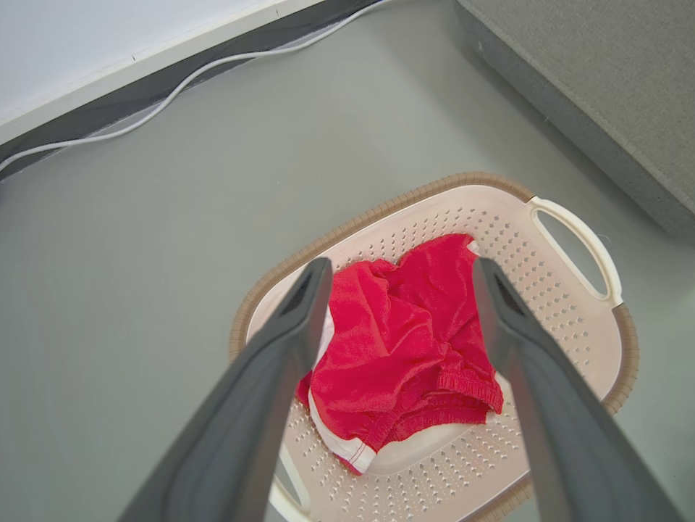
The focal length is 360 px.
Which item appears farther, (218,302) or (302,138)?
(302,138)

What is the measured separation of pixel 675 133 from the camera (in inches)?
10.33

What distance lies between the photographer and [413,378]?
0.988 feet

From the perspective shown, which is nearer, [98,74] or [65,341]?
[65,341]

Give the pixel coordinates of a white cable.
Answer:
(146,117)

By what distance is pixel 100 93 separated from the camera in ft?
1.417

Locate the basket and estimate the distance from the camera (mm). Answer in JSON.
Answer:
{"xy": [565, 312], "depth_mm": 284}

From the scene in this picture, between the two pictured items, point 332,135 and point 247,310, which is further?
point 332,135

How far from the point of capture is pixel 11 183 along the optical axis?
41.4cm

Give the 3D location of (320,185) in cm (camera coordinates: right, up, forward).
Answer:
(-3.1, 8.7, 41.4)

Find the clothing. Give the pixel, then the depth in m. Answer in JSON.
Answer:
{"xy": [399, 348], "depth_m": 0.299}

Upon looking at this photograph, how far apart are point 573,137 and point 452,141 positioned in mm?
140

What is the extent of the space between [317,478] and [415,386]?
104mm

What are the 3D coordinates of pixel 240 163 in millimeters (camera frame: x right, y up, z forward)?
(-123, 113, 423)

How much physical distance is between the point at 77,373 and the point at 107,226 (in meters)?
0.148

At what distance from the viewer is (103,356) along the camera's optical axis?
35.3cm

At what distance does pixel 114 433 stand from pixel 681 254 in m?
0.622

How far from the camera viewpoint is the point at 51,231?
39.5cm

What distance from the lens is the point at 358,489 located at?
0.890 feet

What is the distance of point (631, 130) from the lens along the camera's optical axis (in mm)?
295
